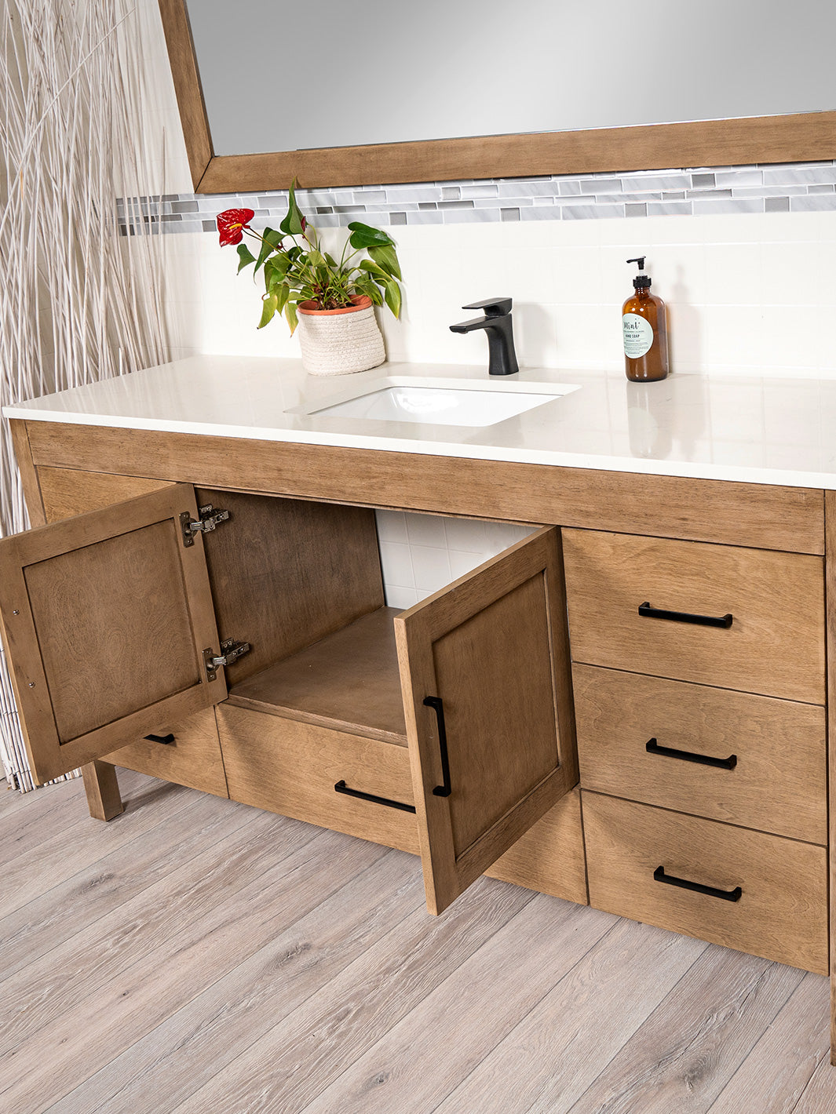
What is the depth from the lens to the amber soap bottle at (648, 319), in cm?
205.1
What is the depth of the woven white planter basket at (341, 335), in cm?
248.8
